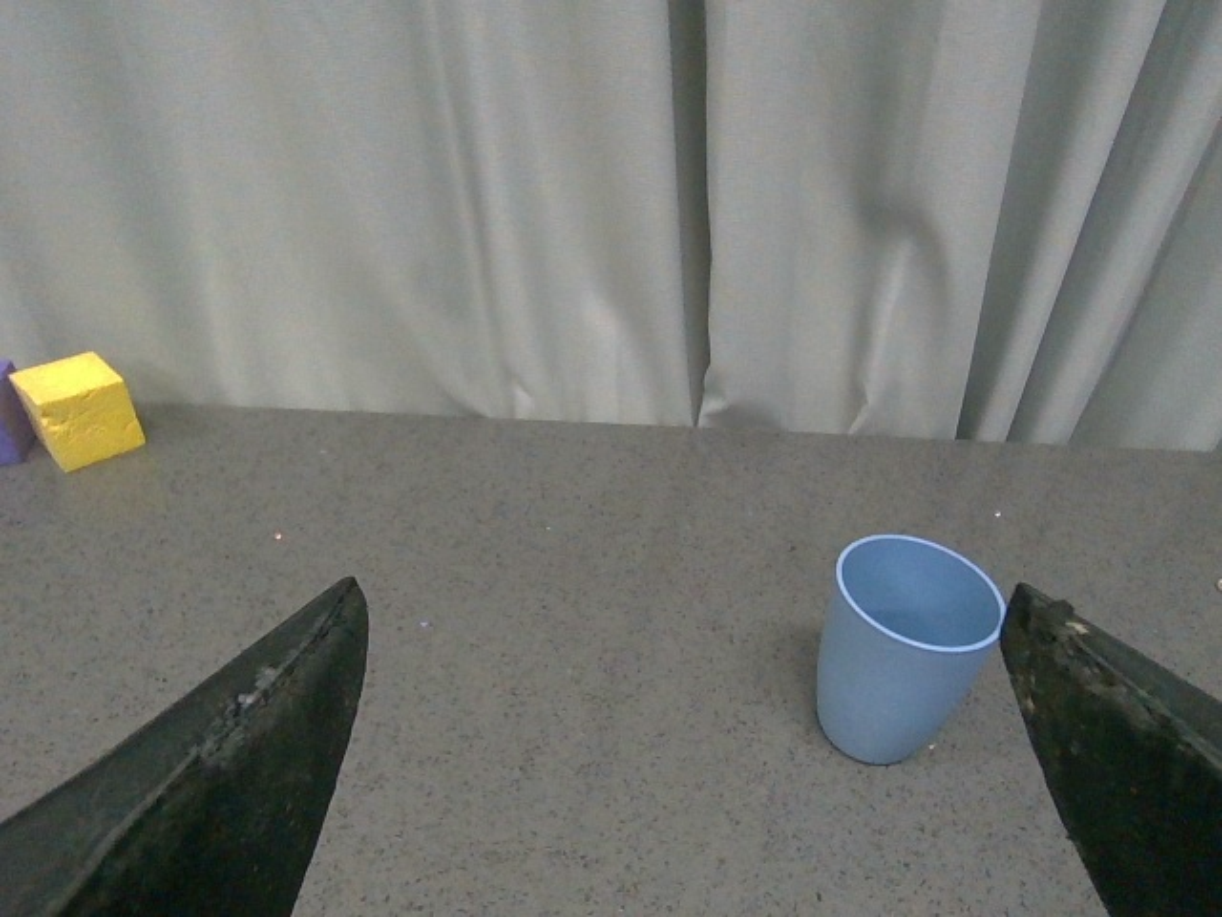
Between the curtain @ (478, 211) and the cup @ (907, 652), the object deeper in the scene is the curtain.
The span of the cup @ (907, 652) from edge to edge is 73 millimetres.
Looking through the camera, the yellow block @ (79, 407) is about 553 millimetres away.
Going straight from the curtain @ (478, 211) to the yellow block @ (79, 407) covers 326 millimetres.
The estimated length of the cup @ (907, 652) is 119 millimetres.
